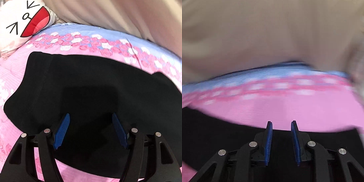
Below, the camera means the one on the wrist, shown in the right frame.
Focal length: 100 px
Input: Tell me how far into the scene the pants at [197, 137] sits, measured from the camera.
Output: 210 mm.
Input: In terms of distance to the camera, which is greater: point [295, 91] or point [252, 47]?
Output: Point [252, 47].
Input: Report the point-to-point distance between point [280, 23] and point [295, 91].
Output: 244 mm.
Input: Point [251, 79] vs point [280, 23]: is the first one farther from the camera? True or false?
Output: True.
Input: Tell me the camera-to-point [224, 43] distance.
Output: 344 mm.
